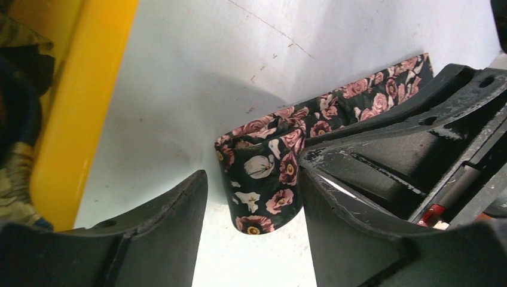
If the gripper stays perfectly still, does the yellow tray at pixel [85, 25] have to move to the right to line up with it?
Yep.
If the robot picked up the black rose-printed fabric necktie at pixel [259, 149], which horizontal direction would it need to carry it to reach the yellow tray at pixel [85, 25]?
Left.
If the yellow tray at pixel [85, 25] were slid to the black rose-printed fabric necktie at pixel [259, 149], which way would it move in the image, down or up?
Down.
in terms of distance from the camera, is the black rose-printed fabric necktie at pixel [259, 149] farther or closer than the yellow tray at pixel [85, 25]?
Farther.
